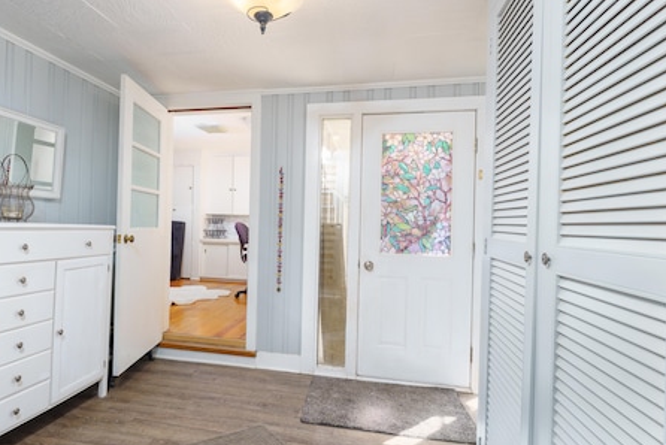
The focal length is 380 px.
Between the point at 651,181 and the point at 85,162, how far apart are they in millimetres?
3165

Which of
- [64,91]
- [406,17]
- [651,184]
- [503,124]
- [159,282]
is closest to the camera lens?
[651,184]

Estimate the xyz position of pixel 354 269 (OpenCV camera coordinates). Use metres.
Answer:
(0.14, 0.36, 2.99)

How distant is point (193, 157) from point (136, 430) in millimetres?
5131

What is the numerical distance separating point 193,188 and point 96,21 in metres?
4.60

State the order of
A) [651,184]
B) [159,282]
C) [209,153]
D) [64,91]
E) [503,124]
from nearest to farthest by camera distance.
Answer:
[651,184] → [503,124] → [64,91] → [159,282] → [209,153]

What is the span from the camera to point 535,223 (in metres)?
1.20

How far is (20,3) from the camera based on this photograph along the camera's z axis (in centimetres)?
174

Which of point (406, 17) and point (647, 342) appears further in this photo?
point (406, 17)

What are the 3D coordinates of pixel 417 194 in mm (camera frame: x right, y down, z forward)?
(600, -206, 2951)

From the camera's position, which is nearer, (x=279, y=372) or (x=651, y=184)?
(x=651, y=184)

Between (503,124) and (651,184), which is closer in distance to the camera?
(651,184)

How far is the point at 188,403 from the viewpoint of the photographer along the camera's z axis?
2.33 metres

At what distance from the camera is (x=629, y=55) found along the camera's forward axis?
2.67ft

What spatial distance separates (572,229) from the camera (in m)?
1.01

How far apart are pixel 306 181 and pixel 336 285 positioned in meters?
0.86

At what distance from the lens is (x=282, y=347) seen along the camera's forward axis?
9.93 ft

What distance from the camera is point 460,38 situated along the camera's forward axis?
230cm

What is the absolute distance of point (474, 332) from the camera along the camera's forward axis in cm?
291

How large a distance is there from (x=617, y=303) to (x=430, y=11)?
1694 millimetres

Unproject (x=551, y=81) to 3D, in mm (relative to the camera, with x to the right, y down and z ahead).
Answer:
(577, -381, 1115)

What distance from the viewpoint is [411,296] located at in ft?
9.67

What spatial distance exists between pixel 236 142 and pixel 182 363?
3797 millimetres
